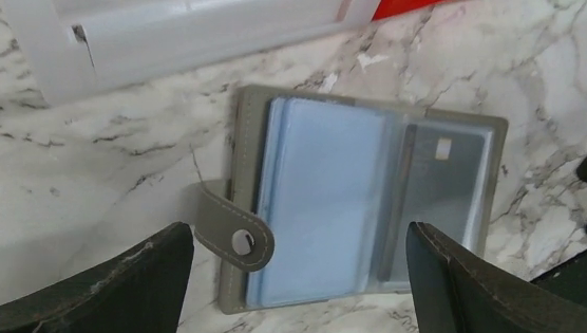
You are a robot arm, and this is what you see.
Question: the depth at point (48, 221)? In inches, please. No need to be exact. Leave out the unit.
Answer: 7

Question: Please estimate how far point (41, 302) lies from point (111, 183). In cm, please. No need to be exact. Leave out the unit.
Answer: 10

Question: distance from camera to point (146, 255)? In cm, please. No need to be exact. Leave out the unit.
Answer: 11

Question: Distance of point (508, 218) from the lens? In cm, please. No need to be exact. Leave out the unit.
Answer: 30

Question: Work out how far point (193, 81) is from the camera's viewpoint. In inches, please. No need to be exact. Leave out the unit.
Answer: 7

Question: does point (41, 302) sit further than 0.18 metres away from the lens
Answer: no

